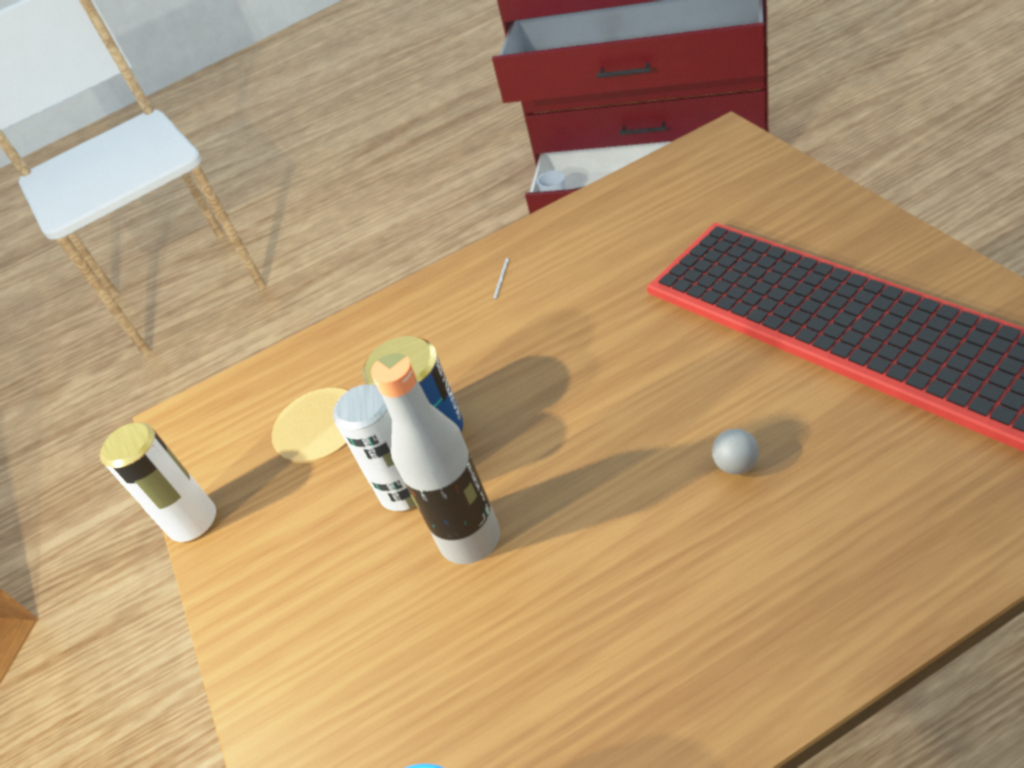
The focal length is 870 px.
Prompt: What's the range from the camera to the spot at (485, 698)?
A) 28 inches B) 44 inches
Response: A) 28 inches

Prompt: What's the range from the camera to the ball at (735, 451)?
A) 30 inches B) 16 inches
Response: A) 30 inches

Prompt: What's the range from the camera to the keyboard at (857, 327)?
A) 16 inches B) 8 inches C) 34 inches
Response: C) 34 inches

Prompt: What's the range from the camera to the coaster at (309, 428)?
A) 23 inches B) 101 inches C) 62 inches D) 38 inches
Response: D) 38 inches

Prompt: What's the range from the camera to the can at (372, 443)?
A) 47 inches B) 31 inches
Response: B) 31 inches

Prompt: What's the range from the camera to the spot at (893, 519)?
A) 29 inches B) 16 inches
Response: A) 29 inches

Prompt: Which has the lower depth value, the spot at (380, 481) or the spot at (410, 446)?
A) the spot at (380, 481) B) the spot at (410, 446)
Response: B) the spot at (410, 446)

